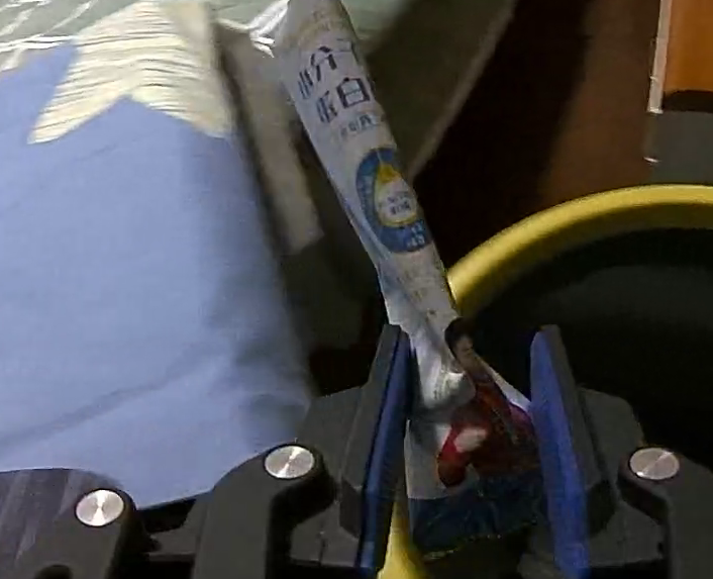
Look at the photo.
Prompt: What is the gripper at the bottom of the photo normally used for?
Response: It is used for grasping and holding objects.

Prompt: Give me the range from the camera to the surface at (x=575, y=100). Report lengths in cm. A rough figure will do. Return JSON.
Response: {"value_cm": 152}

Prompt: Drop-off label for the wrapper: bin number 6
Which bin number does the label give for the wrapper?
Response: Bin number 6

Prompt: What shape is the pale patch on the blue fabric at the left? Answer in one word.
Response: Star

Prompt: Kindly provide the distance between the flattened white-and-blue wrapper at (x=372, y=180) and the surface at (x=575, y=100). Report lengths in cm. A rough figure will do. Return JSON.
Response: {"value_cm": 159}

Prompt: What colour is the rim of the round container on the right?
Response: Yellow

